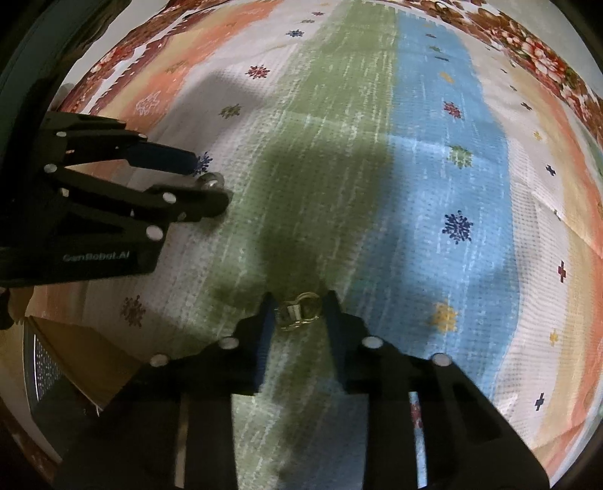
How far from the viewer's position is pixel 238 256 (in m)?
0.130

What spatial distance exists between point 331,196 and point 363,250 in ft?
0.123

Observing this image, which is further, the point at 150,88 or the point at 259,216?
the point at 150,88

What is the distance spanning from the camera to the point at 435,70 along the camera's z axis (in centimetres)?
17.3

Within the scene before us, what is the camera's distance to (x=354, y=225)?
0.429ft

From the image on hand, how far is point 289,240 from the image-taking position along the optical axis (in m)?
0.131

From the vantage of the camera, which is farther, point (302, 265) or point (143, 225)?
point (302, 265)

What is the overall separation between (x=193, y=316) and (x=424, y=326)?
13.3cm

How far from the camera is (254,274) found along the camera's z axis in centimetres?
12.7

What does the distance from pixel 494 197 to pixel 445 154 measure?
0.051m

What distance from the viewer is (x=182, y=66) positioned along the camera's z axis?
20.5cm

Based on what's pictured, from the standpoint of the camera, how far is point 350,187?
13.8 cm

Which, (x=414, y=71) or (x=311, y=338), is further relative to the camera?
(x=414, y=71)

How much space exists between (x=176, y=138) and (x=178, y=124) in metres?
0.019

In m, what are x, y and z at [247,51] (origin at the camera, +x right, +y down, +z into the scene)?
(-0.064, -0.230, 0.198)

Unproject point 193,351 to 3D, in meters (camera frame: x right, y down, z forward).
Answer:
(-0.063, 0.063, 0.115)

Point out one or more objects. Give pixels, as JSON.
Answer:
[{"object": "brown cardboard box", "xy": [87, 358]}]

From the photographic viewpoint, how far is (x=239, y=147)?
154mm
